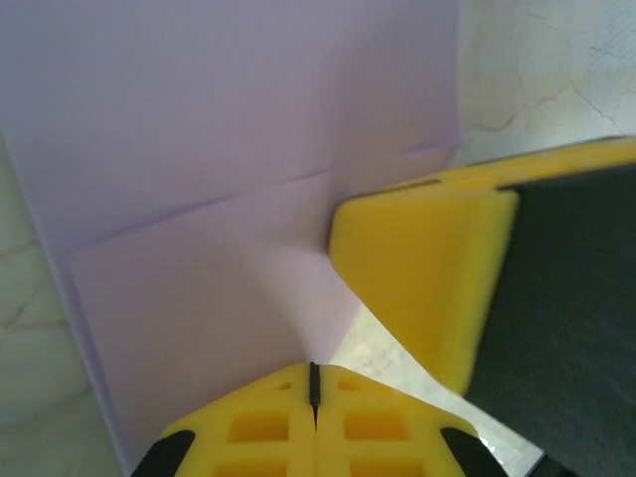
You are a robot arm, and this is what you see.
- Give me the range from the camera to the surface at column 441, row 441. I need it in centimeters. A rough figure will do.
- 6 centimeters
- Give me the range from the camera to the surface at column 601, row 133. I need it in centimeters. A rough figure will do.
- 18 centimeters
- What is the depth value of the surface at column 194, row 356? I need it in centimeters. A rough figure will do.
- 8 centimeters
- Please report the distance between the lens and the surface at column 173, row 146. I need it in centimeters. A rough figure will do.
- 6 centimeters
